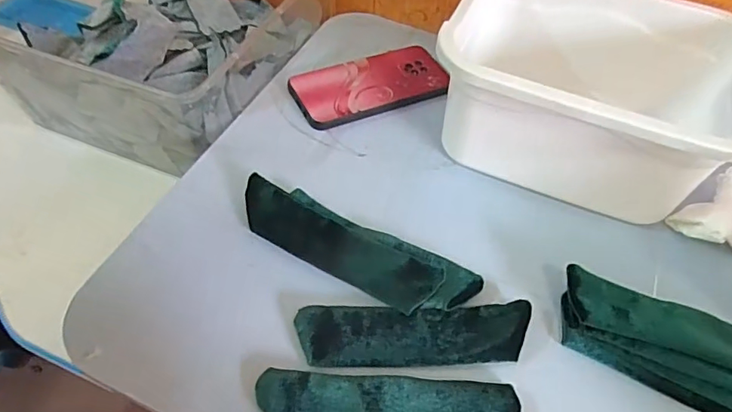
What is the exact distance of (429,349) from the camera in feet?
1.211

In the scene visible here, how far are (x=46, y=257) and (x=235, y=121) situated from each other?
22.2 centimetres

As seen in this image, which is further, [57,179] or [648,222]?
[57,179]

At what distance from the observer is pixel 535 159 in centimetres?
44.3

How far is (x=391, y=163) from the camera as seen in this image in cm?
48.3

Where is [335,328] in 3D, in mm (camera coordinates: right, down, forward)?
(-22, 88, 373)

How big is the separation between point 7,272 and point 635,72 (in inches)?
24.18

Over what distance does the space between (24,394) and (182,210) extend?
79.4 cm

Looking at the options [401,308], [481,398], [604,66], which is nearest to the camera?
[481,398]

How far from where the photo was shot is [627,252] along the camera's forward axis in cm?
43.5

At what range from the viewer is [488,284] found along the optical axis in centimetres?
41.4

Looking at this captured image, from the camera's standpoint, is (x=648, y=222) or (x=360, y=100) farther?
(x=360, y=100)

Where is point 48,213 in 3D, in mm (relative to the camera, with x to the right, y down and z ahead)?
(-327, 7, 533)

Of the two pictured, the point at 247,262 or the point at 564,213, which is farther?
the point at 564,213

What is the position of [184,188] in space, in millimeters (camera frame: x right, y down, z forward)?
(-155, -15, 441)

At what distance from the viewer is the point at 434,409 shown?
33.8cm

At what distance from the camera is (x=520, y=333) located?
380mm

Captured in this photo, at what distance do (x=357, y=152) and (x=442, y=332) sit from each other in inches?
7.54

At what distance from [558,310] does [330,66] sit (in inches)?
12.95

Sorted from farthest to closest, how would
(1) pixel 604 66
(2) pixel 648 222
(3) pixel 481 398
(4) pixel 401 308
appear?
(1) pixel 604 66, (2) pixel 648 222, (4) pixel 401 308, (3) pixel 481 398

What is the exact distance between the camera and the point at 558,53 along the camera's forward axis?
51.7cm

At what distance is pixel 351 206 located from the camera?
44.7 centimetres

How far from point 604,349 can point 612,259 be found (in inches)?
3.54
